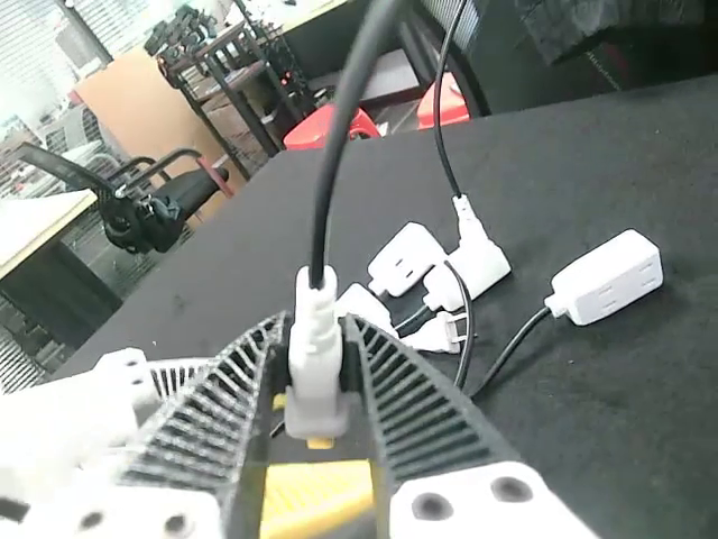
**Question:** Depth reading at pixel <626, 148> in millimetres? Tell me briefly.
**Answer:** The estimated depth of pixel <626, 148> from the camera is 366 mm.

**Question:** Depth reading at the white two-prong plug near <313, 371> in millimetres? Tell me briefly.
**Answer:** The estimated depth of the white two-prong plug near <313, 371> from the camera is 115 mm.

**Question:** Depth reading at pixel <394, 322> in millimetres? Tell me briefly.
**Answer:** The estimated depth of pixel <394, 322> from the camera is 353 mm.

